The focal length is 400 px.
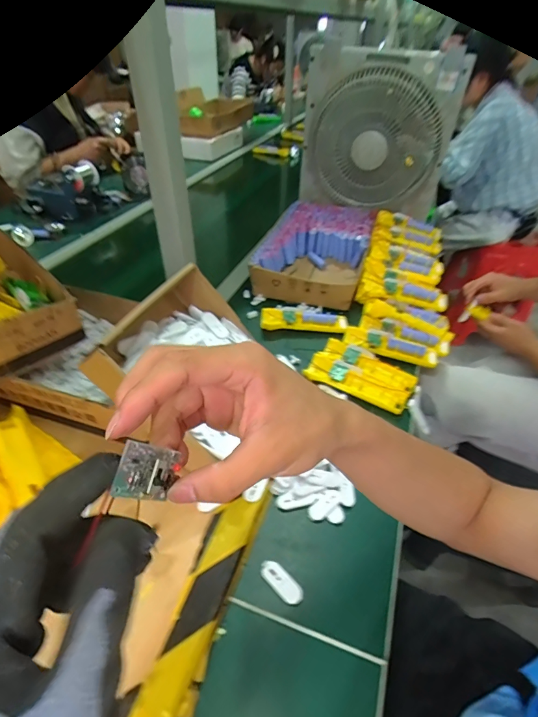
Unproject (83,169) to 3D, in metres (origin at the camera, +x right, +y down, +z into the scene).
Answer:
(-0.527, -0.536, 1.123)

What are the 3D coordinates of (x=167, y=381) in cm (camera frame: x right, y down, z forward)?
(-4.8, 1.1, 18.6)

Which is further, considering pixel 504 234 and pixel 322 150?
pixel 504 234

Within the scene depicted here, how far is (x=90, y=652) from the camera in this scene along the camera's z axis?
0.134 meters

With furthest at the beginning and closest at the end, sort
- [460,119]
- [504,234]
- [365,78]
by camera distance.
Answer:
[504,234] → [460,119] → [365,78]

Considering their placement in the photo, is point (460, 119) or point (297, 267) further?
point (460, 119)

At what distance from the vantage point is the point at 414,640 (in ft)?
1.668

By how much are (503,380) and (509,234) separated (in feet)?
4.351

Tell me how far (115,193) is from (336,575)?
1286mm

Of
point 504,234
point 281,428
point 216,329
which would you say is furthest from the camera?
point 504,234

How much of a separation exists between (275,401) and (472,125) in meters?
1.702

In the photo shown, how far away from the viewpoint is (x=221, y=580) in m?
0.409

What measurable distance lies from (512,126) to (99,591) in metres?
1.701

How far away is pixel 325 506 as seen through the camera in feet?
1.600

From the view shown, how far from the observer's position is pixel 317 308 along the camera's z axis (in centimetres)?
80.3

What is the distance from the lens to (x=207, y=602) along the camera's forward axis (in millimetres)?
393

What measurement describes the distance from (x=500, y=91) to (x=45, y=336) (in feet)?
5.487

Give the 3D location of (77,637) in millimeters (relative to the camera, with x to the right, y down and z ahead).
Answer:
(-65, 94, 134)

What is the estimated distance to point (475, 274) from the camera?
2167 millimetres

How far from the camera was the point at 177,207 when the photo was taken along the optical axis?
1.920ft

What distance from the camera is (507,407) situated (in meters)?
0.763

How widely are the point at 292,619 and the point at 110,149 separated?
1.596m

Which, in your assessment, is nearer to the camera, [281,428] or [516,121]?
[281,428]
